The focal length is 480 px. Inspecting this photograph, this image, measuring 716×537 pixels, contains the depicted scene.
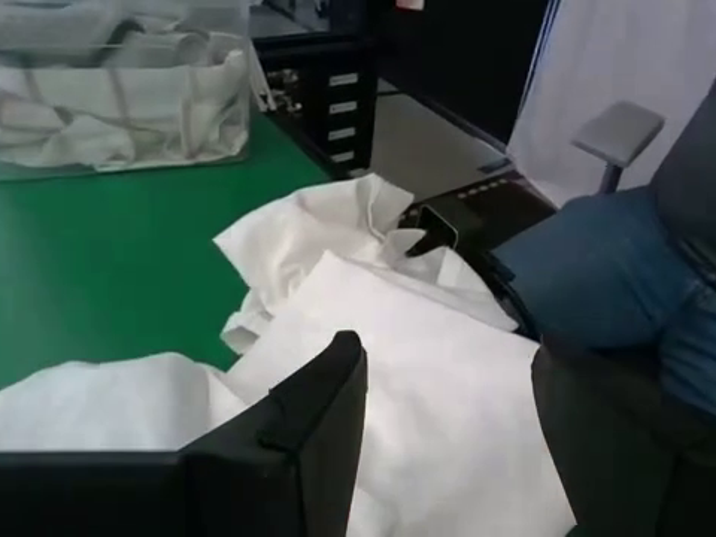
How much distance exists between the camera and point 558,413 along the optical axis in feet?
0.284

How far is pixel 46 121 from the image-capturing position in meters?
0.411

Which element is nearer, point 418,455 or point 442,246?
point 418,455

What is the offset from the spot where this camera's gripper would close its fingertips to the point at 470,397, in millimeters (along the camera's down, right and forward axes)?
(33, 27, 89)

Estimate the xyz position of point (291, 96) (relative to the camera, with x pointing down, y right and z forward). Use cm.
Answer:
(-25.7, -9.7, 73.4)

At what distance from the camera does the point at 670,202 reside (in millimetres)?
660

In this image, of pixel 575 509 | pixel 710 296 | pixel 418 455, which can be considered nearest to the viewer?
pixel 575 509

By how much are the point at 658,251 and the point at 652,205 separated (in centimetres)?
9.6

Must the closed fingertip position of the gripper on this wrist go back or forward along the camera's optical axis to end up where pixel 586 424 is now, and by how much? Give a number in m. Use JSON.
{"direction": "back", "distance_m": 0.032}

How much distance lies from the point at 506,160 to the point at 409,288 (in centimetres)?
231.9

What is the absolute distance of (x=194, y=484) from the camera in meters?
0.037

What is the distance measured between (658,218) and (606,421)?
0.748 metres

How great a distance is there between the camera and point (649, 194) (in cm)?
72.8

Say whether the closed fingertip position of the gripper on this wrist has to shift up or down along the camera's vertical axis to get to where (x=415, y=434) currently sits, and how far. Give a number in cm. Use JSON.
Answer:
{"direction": "down", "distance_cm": 4.8}

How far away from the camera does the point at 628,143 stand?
719mm

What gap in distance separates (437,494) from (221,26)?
395 millimetres

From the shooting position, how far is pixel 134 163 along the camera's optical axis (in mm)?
459

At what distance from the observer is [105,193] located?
43.3 centimetres

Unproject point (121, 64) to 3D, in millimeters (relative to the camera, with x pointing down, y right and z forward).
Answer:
(-159, -183, 394)

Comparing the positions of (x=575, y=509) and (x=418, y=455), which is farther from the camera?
(x=418, y=455)

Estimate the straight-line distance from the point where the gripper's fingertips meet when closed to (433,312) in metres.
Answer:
0.125

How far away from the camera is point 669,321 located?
2.082 ft

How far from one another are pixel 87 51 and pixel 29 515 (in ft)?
1.397

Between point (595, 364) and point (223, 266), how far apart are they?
32.0 cm

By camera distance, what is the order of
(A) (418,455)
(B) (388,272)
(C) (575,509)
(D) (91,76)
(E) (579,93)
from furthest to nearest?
(E) (579,93) → (D) (91,76) → (B) (388,272) → (A) (418,455) → (C) (575,509)

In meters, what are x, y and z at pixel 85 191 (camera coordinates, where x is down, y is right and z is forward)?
(-0.065, -0.231, 0.433)

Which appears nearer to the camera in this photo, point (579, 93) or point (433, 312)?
point (433, 312)
